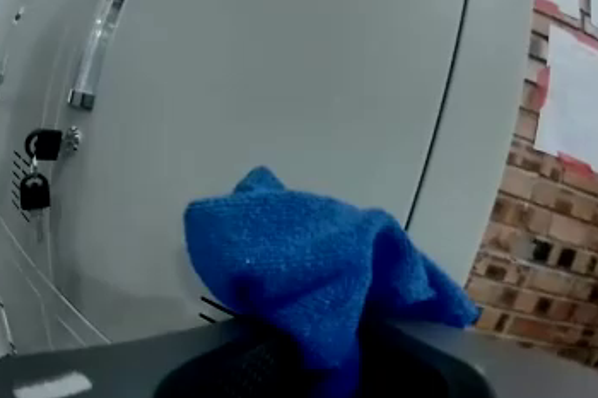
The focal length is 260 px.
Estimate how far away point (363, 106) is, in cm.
10.1
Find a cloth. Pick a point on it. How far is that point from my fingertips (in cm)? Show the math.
Where the fingertips would meet: pixel (317, 298), depth ≈ 10.7 cm
Cloth: pixel (306, 263), depth ≈ 7.6 cm
Forward = object depth − fingertip depth = 7.6 − 10.7 = -3.1 cm
Right of the fingertips ≈ -0.1 cm
Down from the fingertips ≈ -2.6 cm
Straight-line distance = √(forward² + right² + down²) = √((-3.1)² + (-0.1)² + (-2.6)²) = 4.0 cm
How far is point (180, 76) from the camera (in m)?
0.117
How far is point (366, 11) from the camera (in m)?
0.099
